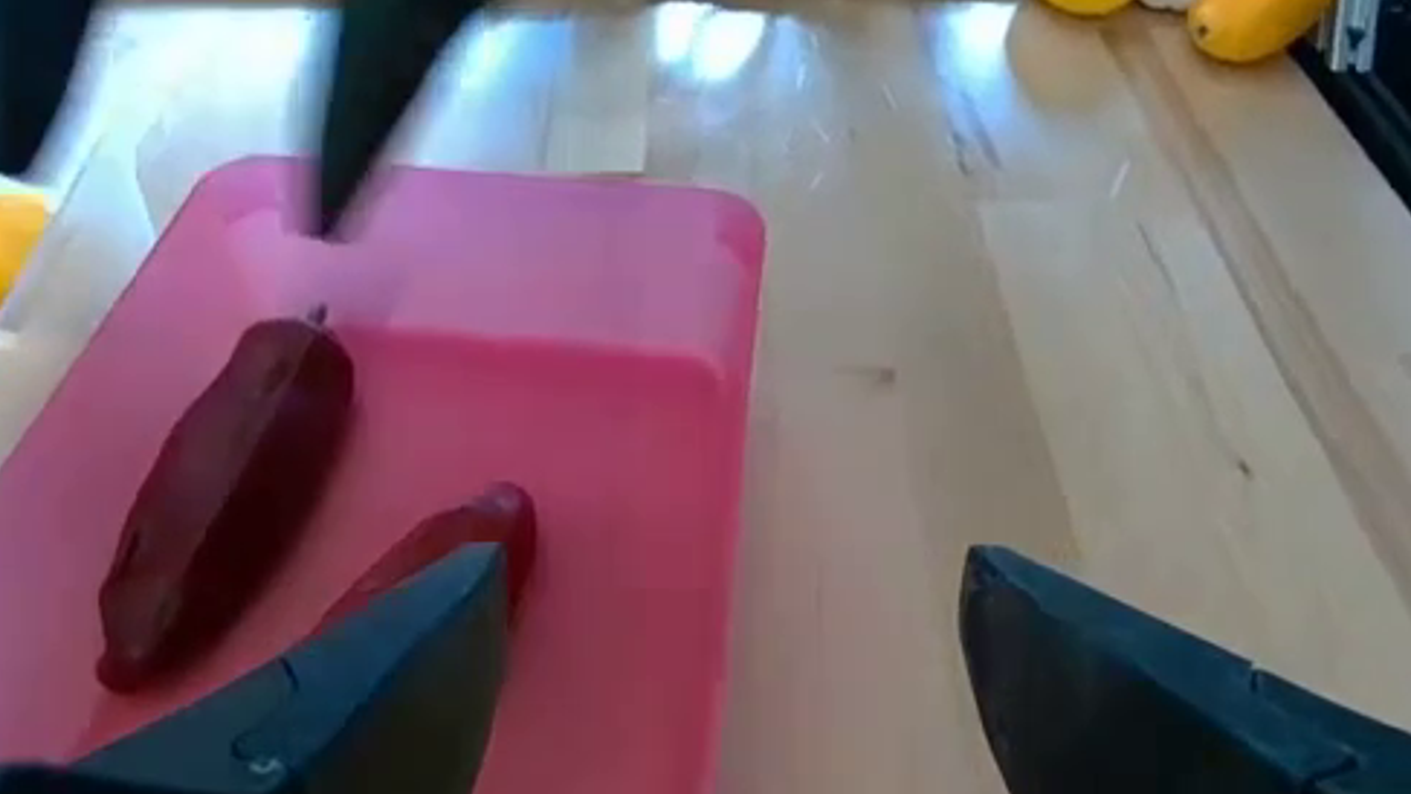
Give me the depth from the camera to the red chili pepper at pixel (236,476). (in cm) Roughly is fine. 27 cm
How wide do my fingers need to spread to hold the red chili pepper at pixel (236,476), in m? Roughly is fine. 0.05 m
